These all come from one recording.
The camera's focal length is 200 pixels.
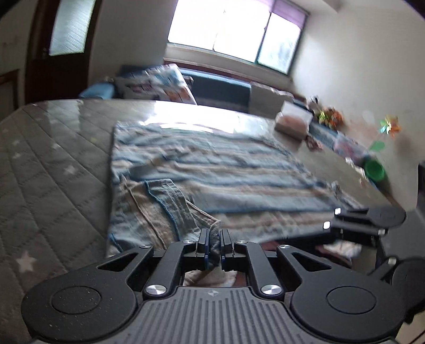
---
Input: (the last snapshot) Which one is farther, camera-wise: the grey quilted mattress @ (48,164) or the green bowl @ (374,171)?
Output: the green bowl
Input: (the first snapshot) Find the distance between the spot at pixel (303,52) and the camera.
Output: 7.8 ft
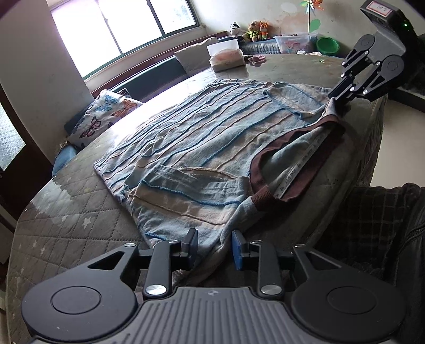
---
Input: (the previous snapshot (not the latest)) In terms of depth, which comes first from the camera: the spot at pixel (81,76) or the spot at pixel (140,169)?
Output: the spot at pixel (140,169)
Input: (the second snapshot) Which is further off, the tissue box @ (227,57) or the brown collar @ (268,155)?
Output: the tissue box
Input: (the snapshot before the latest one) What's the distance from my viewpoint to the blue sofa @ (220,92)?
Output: 6.2 ft
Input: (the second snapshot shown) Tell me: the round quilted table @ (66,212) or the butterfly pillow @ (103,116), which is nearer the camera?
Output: the round quilted table
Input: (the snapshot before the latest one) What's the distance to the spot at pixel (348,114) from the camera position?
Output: 6.1 ft
